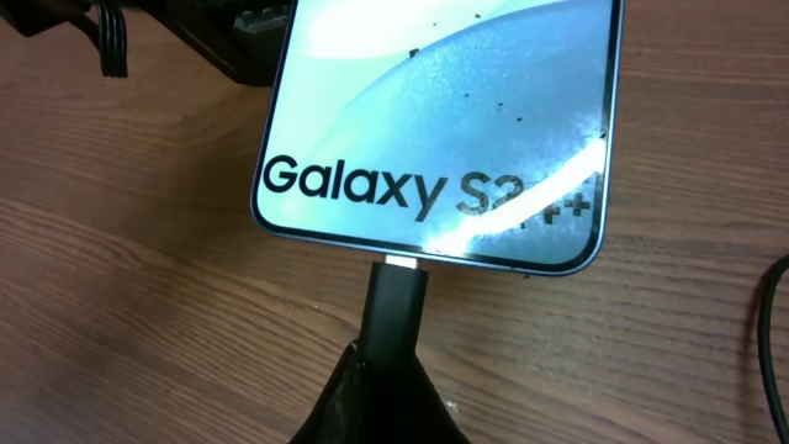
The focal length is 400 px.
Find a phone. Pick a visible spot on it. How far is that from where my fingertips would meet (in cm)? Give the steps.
Where the fingertips would meet: pixel (389, 367), depth ≈ 9.5 cm
Phone: pixel (434, 159), depth ≈ 8.2 cm
Ahead = object depth - fingertip depth = 8.2 - 9.5 = -1.3 cm
Right of the fingertips ≈ 0.9 cm
Down from the fingertips ≈ -4.7 cm
Straight-line distance = √(ahead² + right² + down²) = √((-1.3)² + 0.9² + (-4.7)²) = 5.0 cm
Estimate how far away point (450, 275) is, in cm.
25.7
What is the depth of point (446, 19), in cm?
8.6
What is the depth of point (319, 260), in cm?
28.3
